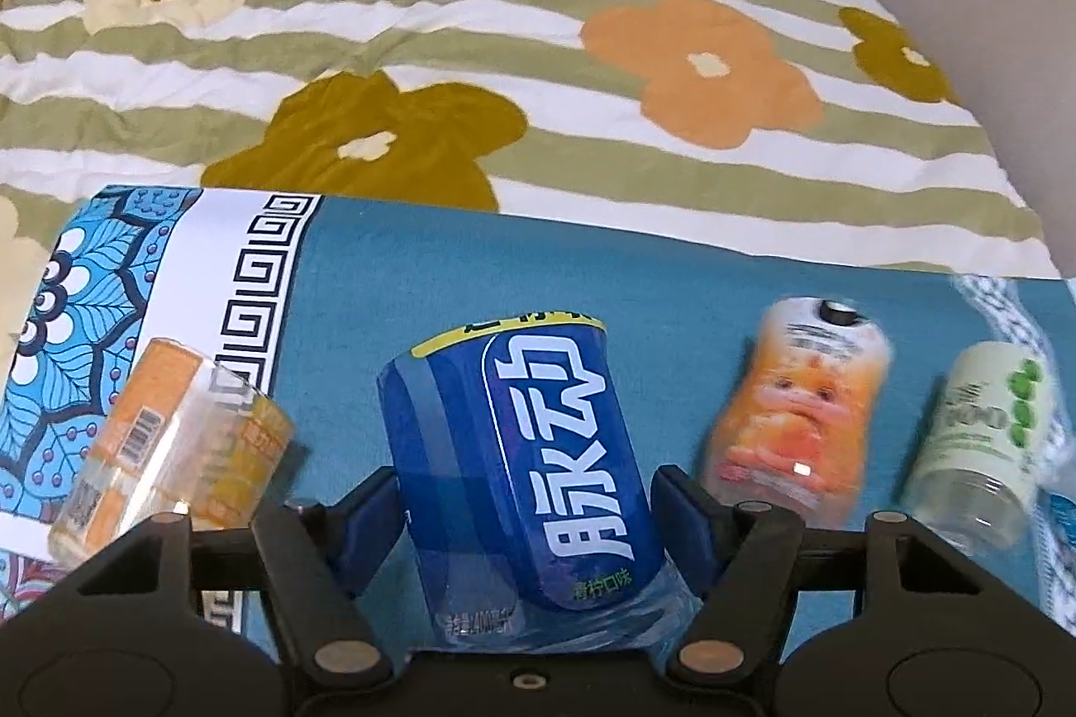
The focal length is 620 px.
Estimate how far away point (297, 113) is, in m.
0.527
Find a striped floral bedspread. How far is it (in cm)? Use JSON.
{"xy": [459, 14], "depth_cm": 60.9}
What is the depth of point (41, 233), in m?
0.431
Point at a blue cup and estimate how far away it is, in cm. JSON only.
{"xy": [526, 453], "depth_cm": 13.0}
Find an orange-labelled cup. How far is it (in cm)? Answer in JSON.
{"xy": [179, 453], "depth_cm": 15.3}
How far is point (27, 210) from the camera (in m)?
0.437
